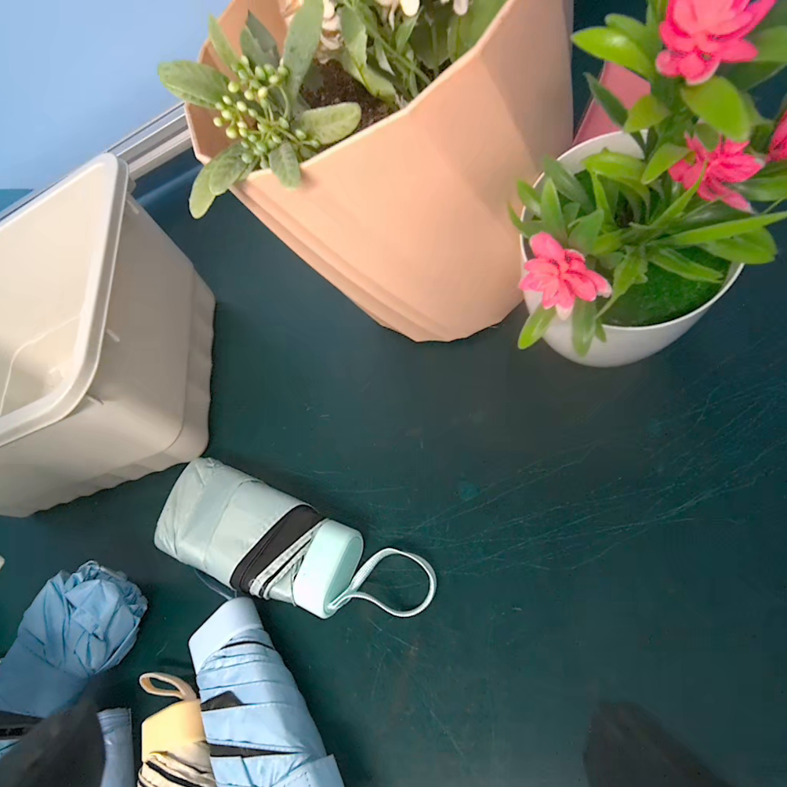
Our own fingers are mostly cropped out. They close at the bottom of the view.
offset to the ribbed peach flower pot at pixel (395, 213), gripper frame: 2.6 centimetres right, 6.9 centimetres up and 20.4 centimetres forward.
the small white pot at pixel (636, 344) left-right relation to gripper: Right.
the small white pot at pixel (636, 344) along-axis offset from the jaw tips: 19.2 centimetres.
